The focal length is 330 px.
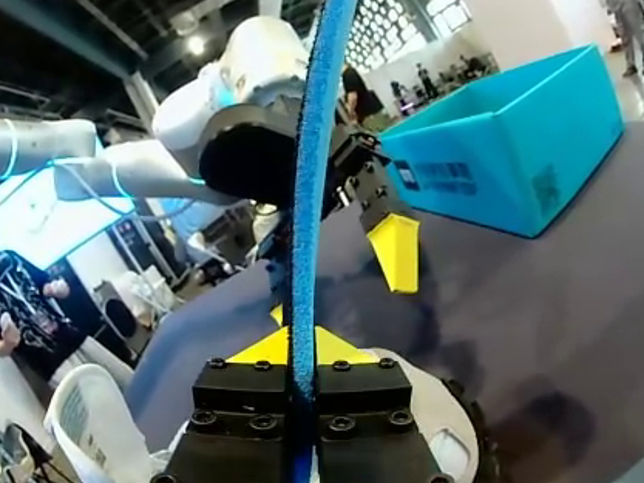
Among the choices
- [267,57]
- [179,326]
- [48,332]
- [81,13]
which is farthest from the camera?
[81,13]

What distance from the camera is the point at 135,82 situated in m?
5.160

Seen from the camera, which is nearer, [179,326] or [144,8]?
[179,326]

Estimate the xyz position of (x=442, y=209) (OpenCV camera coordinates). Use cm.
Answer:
(18.4, -4.7, 47.1)

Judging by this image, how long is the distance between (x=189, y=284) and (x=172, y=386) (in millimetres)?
4180

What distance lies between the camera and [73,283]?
7.710ft

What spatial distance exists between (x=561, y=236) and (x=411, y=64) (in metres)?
7.285

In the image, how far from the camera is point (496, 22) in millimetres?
4177

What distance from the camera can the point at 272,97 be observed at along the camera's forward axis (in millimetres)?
266

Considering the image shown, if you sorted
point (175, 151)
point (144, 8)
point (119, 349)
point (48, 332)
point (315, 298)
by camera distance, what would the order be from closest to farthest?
point (175, 151)
point (315, 298)
point (48, 332)
point (119, 349)
point (144, 8)

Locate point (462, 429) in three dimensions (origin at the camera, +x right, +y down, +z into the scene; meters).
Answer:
(0.060, 0.081, 0.112)

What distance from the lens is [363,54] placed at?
273.86 inches

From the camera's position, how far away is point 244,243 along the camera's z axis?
2555mm

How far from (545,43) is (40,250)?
6.719 m

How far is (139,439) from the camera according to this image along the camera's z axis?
5.52 inches

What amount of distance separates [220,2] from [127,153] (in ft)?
20.863

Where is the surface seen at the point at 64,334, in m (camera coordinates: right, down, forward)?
(-1.316, 0.524, 1.248)

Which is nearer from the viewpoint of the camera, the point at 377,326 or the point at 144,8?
the point at 377,326

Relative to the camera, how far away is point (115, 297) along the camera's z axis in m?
2.974

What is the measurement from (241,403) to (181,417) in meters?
0.365

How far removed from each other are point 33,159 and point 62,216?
5.282ft

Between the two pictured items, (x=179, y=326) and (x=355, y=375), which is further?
(x=179, y=326)

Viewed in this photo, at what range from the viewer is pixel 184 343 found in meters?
0.583
